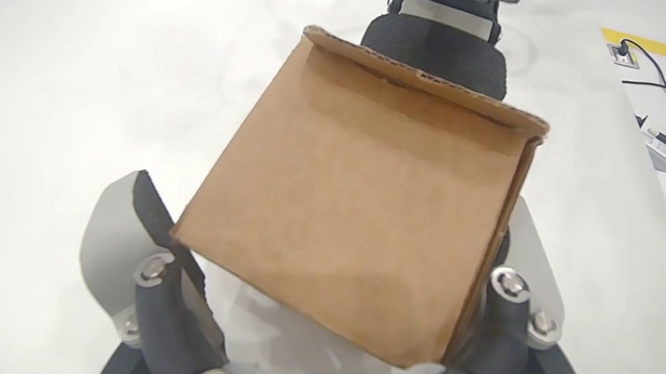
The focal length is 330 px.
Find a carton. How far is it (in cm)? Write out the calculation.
Location: (359, 224)
Opposite edges: (232, 138), (493, 253)
Size in the image = √((493 - 232)² + (253 - 138)²) = 285 px
Actual size ≈ 8.6 cm
Distance = focal length · actual size / size in the image = 330 · 8.6 / 285 = 10.0 cm
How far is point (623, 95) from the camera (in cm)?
26.1
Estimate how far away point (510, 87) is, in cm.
25.1
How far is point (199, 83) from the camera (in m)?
0.223
